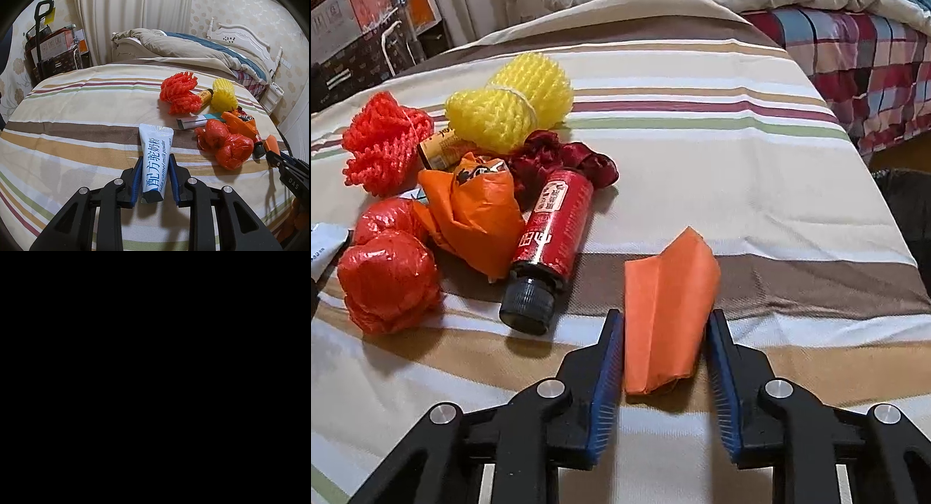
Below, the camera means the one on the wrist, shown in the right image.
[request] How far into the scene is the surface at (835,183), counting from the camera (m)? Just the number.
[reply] 0.160
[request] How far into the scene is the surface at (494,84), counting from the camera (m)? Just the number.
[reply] 0.176
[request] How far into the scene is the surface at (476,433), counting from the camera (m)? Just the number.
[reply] 0.071
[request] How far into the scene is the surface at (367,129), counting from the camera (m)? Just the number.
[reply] 0.167
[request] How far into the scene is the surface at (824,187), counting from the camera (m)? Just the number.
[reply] 0.159
